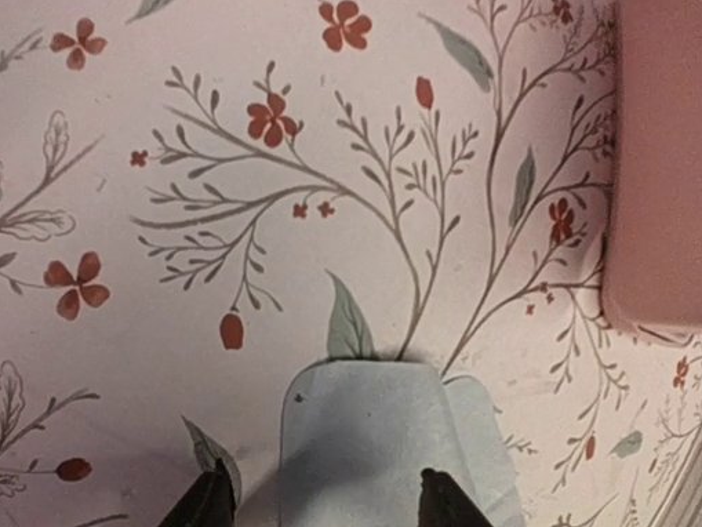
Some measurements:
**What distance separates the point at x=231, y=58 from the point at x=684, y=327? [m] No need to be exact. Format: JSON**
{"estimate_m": 0.14}

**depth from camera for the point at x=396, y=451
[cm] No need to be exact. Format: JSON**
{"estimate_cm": 12}

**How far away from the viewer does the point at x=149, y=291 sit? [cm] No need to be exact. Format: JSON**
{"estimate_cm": 9}

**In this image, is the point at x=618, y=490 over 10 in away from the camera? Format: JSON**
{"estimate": false}

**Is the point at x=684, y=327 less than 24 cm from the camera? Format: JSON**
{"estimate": true}

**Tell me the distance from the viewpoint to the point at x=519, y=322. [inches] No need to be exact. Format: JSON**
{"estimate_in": 6}

